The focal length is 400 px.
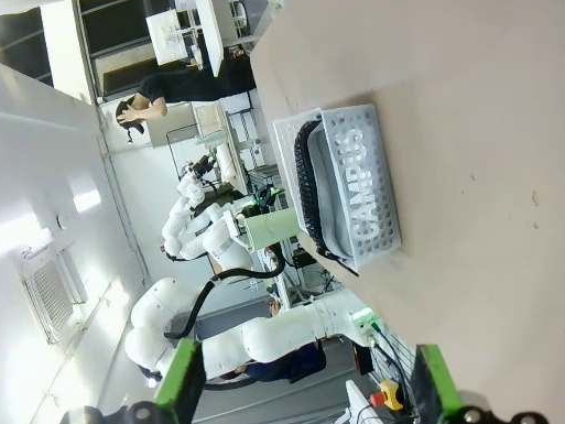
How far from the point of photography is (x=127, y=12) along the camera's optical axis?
16.786 feet

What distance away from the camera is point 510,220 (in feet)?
0.96

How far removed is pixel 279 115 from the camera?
3.241ft

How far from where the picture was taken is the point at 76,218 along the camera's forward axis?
364.6 cm

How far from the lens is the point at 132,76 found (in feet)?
17.64

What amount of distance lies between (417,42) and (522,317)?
27.2cm

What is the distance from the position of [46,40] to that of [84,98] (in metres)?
1.17

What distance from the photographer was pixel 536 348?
286 mm

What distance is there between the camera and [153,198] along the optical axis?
5.33 meters

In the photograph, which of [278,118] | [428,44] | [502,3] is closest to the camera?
[502,3]

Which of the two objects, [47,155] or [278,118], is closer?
[278,118]

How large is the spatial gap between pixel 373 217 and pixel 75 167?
4.25 meters

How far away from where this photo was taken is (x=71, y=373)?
2.52 metres

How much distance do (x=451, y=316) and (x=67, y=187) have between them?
396.3 centimetres

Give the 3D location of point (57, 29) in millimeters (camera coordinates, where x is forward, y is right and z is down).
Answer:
(4719, -3242, -2678)

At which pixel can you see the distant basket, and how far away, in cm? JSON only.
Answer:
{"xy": [359, 182], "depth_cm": 48.6}

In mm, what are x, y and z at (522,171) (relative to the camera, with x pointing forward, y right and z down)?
(264, 182, -32)

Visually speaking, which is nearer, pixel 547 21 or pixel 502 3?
pixel 547 21
